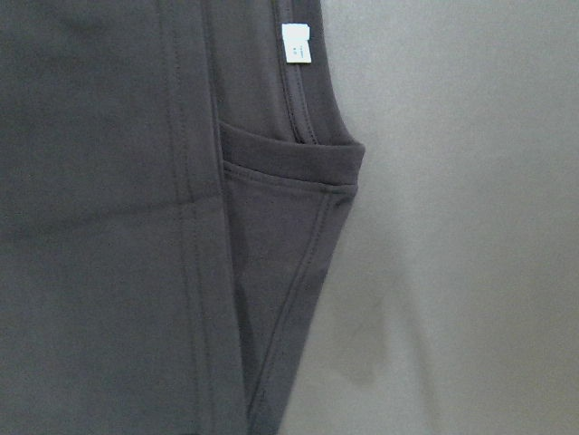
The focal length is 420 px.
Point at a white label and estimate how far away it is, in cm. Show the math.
Position in the image: (294, 33)
Edge pixels: (295, 24), (297, 63)
Size in the image = √((297 − 295)² + (63 − 24)²) = 39 px
Real size ≈ 1.9 cm
Distance = focal length × real size ÷ size in the image = 420 × 1.9 ÷ 39 = 20.5 cm
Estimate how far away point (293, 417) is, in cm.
19.5
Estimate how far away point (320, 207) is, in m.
0.201
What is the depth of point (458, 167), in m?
0.205
